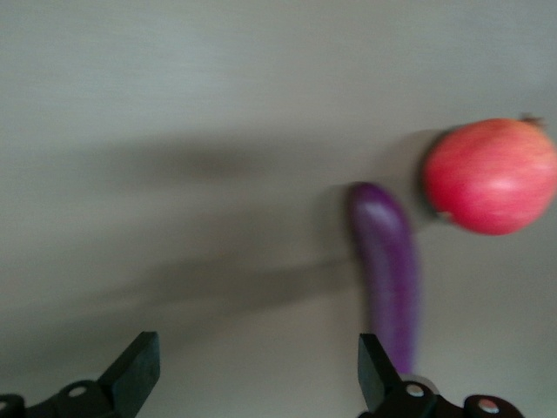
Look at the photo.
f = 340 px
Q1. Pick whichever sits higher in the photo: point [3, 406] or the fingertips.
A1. The fingertips are higher in the photo.

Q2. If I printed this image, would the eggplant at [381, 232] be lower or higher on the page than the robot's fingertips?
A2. The eggplant at [381, 232] is higher in the image.

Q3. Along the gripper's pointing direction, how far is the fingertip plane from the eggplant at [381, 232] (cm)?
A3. About 6.8 cm, forward only.

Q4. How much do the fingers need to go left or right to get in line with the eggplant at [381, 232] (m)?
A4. 0.078 m to the right or so.

